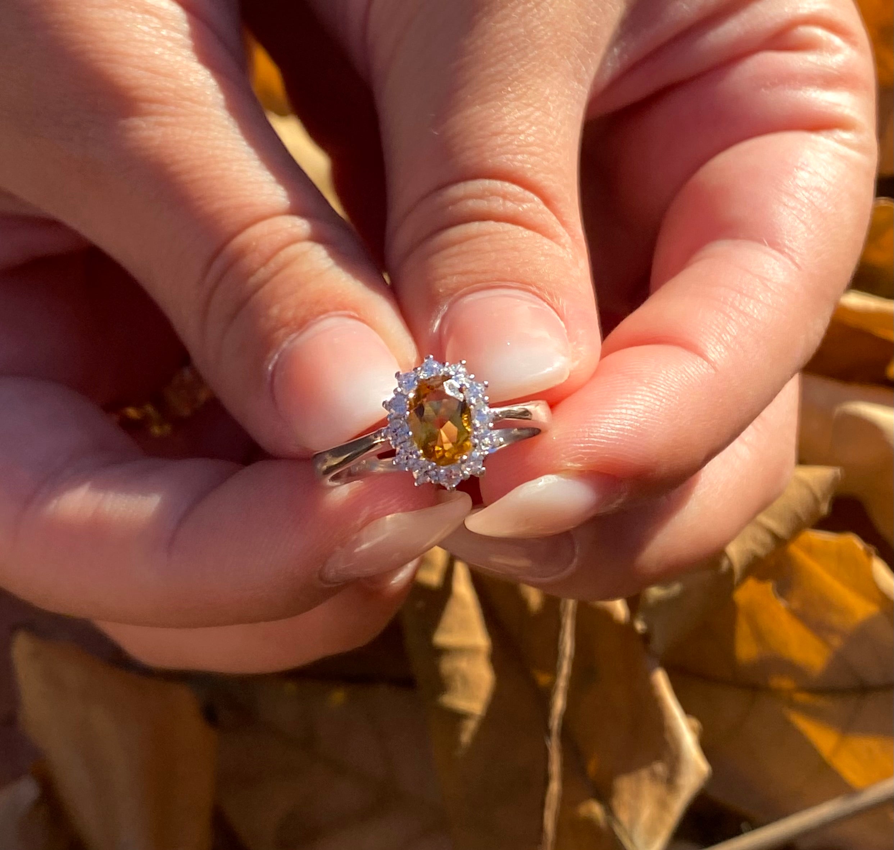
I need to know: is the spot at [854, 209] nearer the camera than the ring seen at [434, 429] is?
no

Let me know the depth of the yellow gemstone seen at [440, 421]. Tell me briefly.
Approximately 108mm.

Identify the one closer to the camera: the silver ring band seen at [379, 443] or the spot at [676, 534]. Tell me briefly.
Should be the silver ring band seen at [379, 443].

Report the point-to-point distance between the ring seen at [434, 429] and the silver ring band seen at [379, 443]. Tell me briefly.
Somewhere around 5mm.

